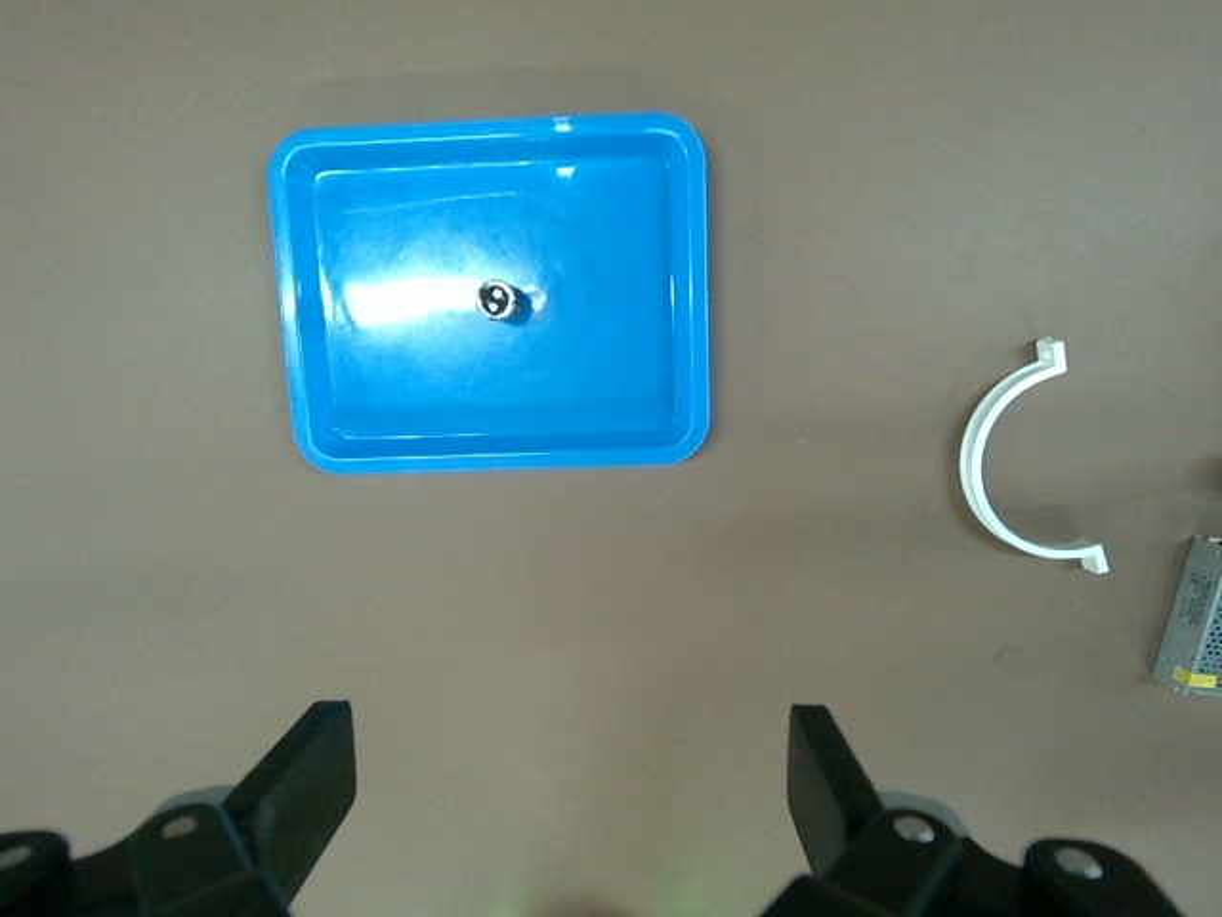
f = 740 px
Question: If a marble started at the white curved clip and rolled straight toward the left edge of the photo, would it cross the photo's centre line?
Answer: yes

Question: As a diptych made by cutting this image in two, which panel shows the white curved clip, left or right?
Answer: right

